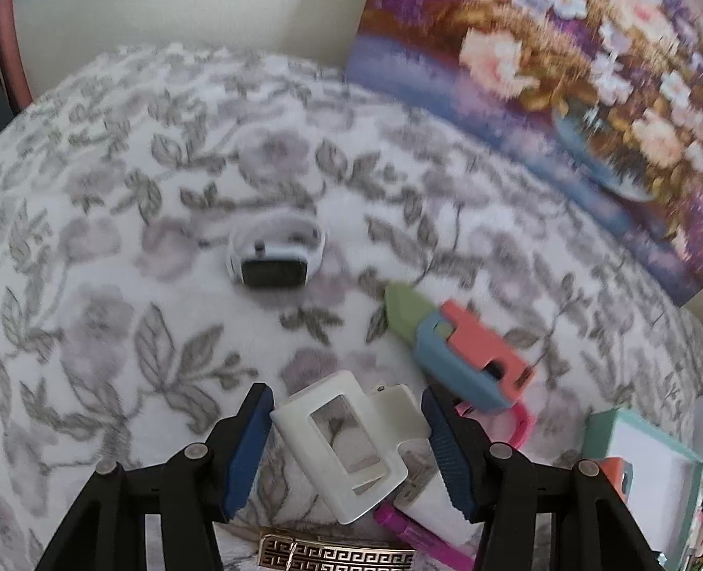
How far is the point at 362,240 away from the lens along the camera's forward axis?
218 millimetres

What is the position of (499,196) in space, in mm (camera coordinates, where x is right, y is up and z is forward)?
(143, 88, 275)

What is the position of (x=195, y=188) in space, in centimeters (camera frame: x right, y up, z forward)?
(-11.8, 7.6, 21.5)

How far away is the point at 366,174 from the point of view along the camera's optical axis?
0.822 feet

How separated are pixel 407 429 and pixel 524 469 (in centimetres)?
5.1

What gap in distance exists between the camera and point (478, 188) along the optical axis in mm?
273

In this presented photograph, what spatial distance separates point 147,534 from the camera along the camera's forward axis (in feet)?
0.350

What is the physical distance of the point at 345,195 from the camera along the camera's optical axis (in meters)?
0.235

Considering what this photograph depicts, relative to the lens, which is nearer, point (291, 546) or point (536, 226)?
point (291, 546)

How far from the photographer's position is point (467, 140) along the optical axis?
1.021 ft

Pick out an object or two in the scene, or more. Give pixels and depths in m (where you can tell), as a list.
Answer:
- magenta pen (421, 535): 0.123 m
- white smartwatch (275, 257): 0.165 m
- pink band (517, 421)
- gold patterned barrette (336, 559): 0.113 m
- green blade (405, 310): 0.186 m

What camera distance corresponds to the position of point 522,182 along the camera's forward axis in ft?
0.975

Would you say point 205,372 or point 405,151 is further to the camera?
point 405,151

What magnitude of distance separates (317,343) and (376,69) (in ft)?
1.021

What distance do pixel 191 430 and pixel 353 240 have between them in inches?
6.20

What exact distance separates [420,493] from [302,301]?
127 millimetres

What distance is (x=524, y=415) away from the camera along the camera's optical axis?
17.1 cm

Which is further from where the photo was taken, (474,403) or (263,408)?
(474,403)
